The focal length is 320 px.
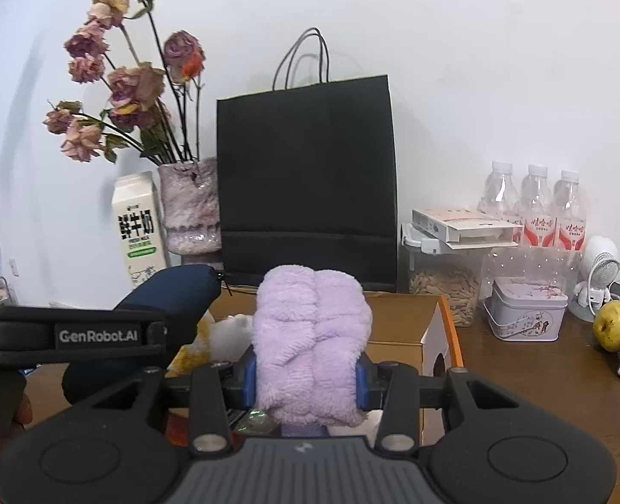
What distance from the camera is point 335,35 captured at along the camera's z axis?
0.429 metres

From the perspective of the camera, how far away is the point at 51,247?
2.704 feet

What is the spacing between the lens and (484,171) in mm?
426

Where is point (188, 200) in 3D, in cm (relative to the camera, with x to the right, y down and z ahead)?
(-18.1, -7.9, 45.0)

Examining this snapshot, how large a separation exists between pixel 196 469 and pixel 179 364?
0.285 m

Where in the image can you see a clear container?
(446, 282)

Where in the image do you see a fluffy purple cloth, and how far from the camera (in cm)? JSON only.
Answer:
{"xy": [311, 329], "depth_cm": 12.3}

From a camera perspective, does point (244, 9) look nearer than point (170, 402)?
No

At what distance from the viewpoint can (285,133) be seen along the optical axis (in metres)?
0.396

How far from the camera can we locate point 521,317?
33.4cm

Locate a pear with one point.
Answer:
[613, 318]

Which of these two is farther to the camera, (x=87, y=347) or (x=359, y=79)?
(x=359, y=79)

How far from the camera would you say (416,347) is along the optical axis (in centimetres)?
35.8

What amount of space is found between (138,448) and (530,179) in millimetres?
523

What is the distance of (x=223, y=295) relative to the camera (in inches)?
16.36

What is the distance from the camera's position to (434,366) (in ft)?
0.909

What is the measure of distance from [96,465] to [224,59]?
0.611 meters

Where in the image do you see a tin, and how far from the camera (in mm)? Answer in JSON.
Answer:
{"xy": [527, 308], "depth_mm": 329}

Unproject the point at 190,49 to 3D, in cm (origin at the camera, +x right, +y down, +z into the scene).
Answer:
(-14.7, -25.7, 32.1)

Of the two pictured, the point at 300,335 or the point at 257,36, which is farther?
the point at 257,36

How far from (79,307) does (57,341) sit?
1045 mm
